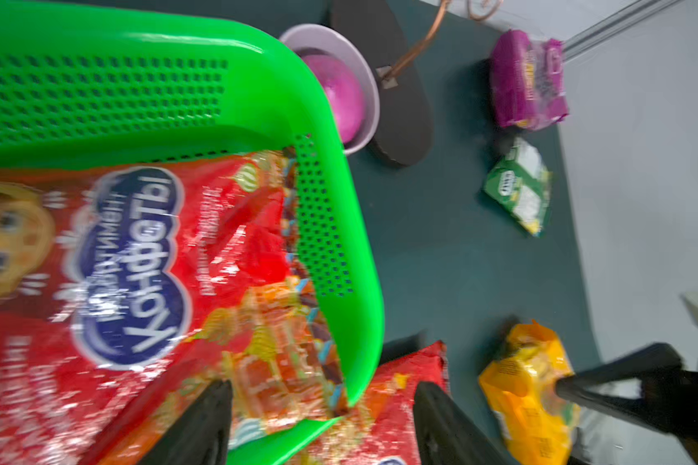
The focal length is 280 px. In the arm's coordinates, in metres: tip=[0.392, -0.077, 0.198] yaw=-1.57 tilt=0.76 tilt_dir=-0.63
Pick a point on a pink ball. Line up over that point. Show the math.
Pink ball: pixel (340, 83)
Spot straight below the gripper: (241, 336)
Gap right in the picture ~ 0.078 m
Gap up in the picture ~ 0.200 m
Picture right, in the arm's axes = (cos(yaw), sin(yaw)) = (cos(-1.57), sin(-1.57)) = (0.001, -1.000)
Picture up, in the arm's axes = (-sin(yaw), cos(yaw)) = (1.000, 0.001)
Move = gap right * picture right + gap up * picture up = 0.078 * (0.001, -1.000) + 0.200 * (1.000, 0.001) = (0.200, -0.078) m
New position = tip + move = (0.392, -0.077) + (0.200, -0.078) = (0.592, -0.155) m
Length of the move = sqrt(0.200**2 + (-0.078)**2) = 0.215 m
Already lined up (within 0.02 m)? 0.215 >= 0.02, so no
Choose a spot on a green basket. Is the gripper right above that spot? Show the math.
Green basket: pixel (69, 87)
Spot straight below the gripper: (241, 336)
Gap right in the picture ~ -0.106 m
Gap up in the picture ~ 0.146 m
Picture right, in the arm's axes = (cos(yaw), sin(yaw)) = (cos(-1.57), sin(-1.57)) = (0.001, -1.000)
Picture up, in the arm's axes = (-sin(yaw), cos(yaw)) = (1.000, 0.001)
Move = gap right * picture right + gap up * picture up = -0.106 * (0.001, -1.000) + 0.146 * (1.000, 0.001) = (0.146, 0.106) m
New position = tip + move = (0.392, -0.077) + (0.146, 0.106) = (0.538, 0.029) m
Length of the move = sqrt(0.146**2 + 0.106**2) = 0.180 m
Lined up (within 0.02 m)? 0.180 >= 0.02, so no
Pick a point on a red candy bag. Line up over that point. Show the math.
Red candy bag: pixel (119, 285)
Spot straight below the gripper: (241, 336)
Gap right in the picture ~ -0.073 m
Gap up in the picture ~ 0.035 m
Picture right, in the arm's axes = (cos(yaw), sin(yaw)) = (cos(-1.57), sin(-1.57)) = (0.001, -1.000)
Picture up, in the arm's axes = (-sin(yaw), cos(yaw)) = (1.000, 0.001)
Move = gap right * picture right + gap up * picture up = -0.073 * (0.001, -1.000) + 0.035 * (1.000, 0.001) = (0.035, 0.073) m
New position = tip + move = (0.392, -0.077) + (0.035, 0.073) = (0.427, -0.004) m
Length of the move = sqrt(0.035**2 + 0.073**2) = 0.081 m
Already lined up (within 0.02 m)? 0.081 >= 0.02, so no
